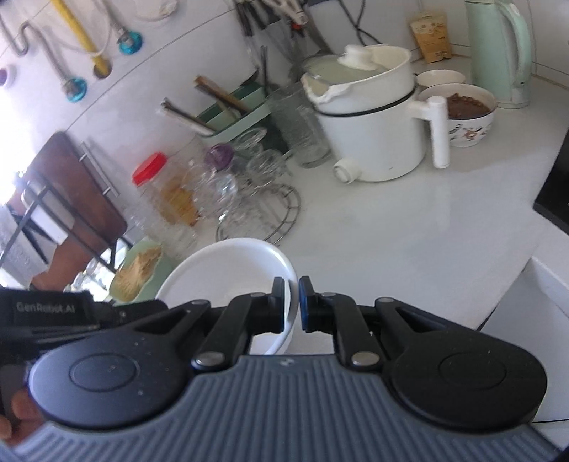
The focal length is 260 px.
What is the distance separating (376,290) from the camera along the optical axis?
28.7cm

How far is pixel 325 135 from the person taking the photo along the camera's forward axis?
0.407 m

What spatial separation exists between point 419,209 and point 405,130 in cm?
11.4

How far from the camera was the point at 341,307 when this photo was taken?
86 mm

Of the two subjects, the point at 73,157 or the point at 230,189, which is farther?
the point at 73,157

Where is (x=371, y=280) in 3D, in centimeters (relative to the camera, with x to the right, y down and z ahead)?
(10.3, 7.7, 29.7)

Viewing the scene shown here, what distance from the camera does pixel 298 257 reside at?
0.371 meters

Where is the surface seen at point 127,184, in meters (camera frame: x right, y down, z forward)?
(-0.367, -0.076, 0.518)

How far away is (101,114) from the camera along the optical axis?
0.431m

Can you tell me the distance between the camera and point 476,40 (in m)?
0.337

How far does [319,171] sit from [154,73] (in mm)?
413

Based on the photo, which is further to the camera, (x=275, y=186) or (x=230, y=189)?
(x=275, y=186)

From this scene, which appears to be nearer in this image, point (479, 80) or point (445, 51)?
point (479, 80)

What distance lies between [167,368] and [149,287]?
1.335 feet

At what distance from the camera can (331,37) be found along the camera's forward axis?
21.78 inches

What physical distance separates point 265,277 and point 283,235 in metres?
0.233

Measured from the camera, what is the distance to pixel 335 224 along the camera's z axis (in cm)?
38.3

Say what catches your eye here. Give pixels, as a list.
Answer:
- pale green kettle (498,49)
